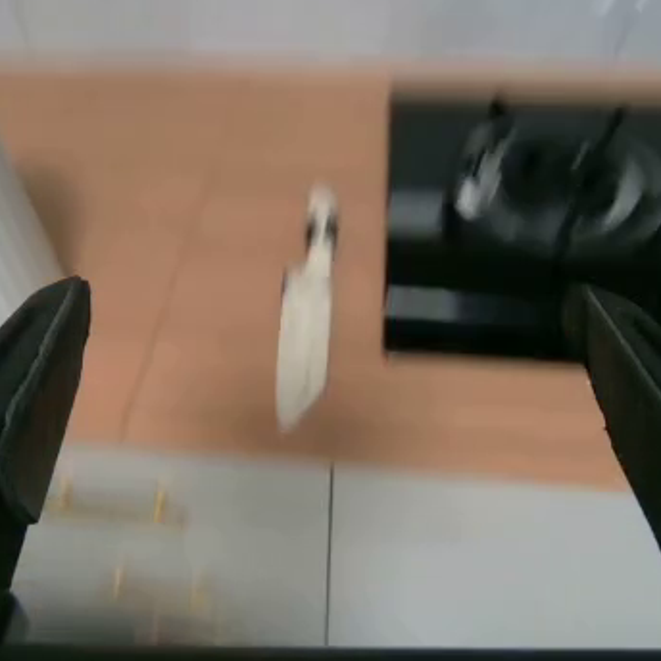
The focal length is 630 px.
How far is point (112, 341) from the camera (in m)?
0.538
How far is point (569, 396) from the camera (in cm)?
49.7
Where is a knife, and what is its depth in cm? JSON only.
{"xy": [304, 325], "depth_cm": 53.1}
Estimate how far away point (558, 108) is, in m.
0.729
